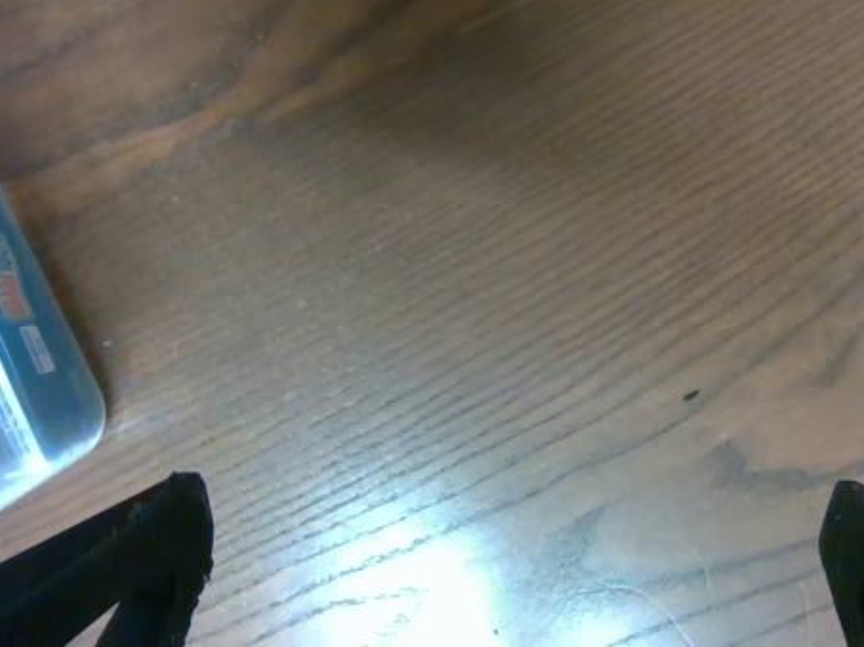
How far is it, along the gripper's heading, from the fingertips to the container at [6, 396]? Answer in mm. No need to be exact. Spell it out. eighty-two millimetres
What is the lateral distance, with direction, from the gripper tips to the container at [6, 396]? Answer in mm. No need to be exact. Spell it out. left: one hundred fifty-three millimetres
